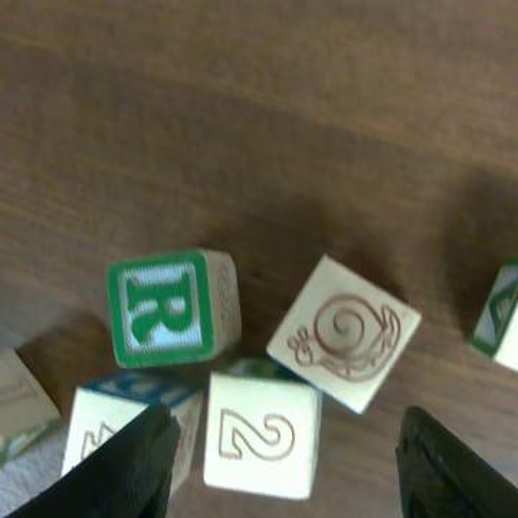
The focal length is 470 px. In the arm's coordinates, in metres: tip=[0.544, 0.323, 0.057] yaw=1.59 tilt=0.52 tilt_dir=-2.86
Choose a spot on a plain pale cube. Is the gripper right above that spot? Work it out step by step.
Plain pale cube: pixel (264, 409)
Spot straight below the gripper: (300, 397)
Offset right in the image ≈ -0.010 m
Offset up in the image ≈ -0.003 m
Image right, in the arm's axes = (cos(yaw), sin(yaw)) = (cos(1.59), sin(1.59)) = (-0.019, 1.000)
Image up, in the arm's axes = (-sin(yaw), cos(yaw)) = (-1.000, -0.019)
Move = offset right · image right + offset up · image up = -0.010 · (-0.019, 1.000) + (-0.003) · (-1.000, -0.019) = (0.003, -0.010) m
Target = tip + move = (0.544, 0.323) + (0.003, -0.010) = (0.547, 0.313) m
Length of the move = √(0.003² + (-0.010)²) = 0.010 m
Lined up (within 0.02 m)? 0.010 < 0.02, so yes
